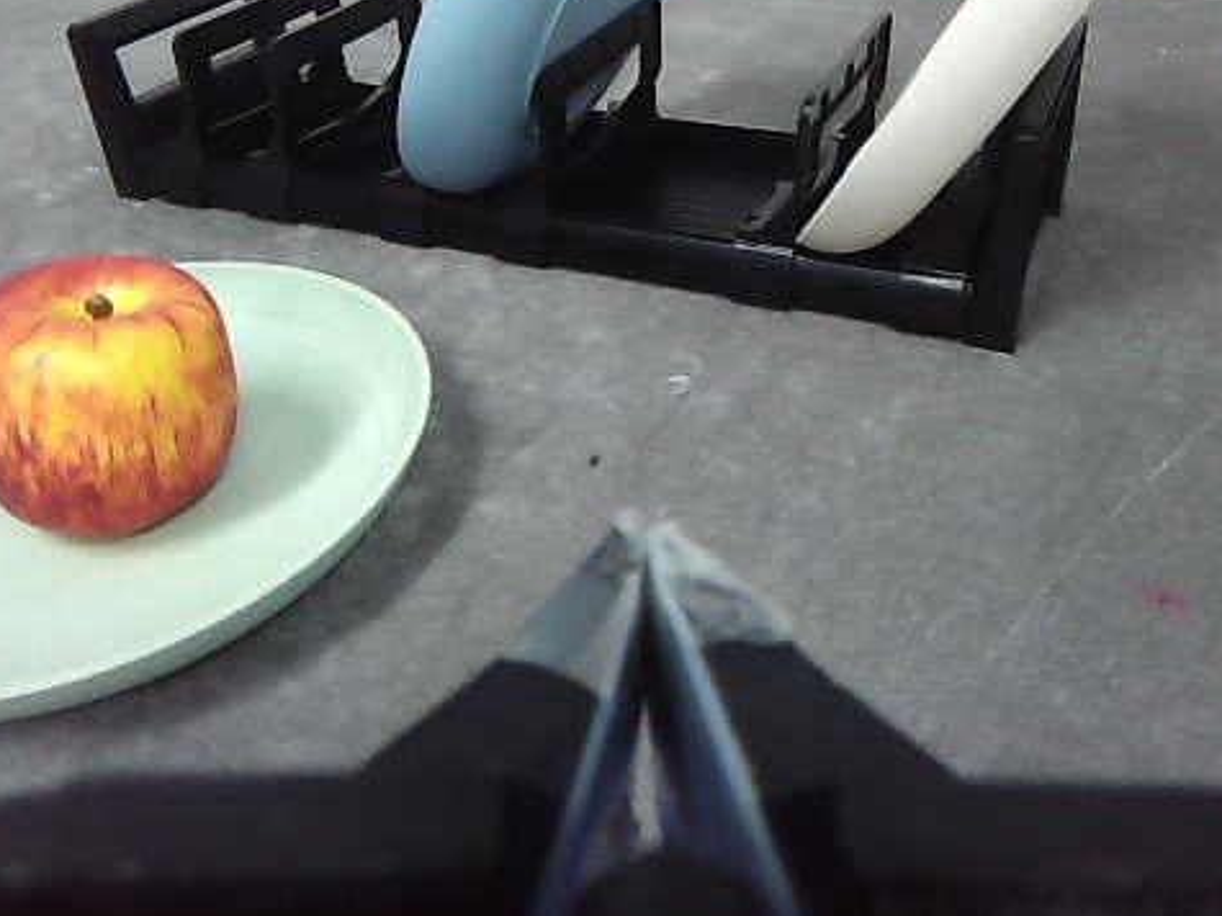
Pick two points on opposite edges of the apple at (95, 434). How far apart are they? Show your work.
Actual size ≈ 7.7 cm
Opposite edges: (95, 256), (95, 536)
Size in the image = 536 - 256 = 280 px
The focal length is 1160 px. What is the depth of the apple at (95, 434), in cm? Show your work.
Depth = focal length · actual size / size in the image = 1160 · 7.7 / 280 = 31.9 cm
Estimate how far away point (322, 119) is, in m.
0.527
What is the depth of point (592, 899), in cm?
9.7
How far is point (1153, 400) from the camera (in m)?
0.358
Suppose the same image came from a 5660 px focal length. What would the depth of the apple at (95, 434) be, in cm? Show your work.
Depth = focal length · actual size / size in the image = 5660 · 7.7 / 280 = 155.7 cm
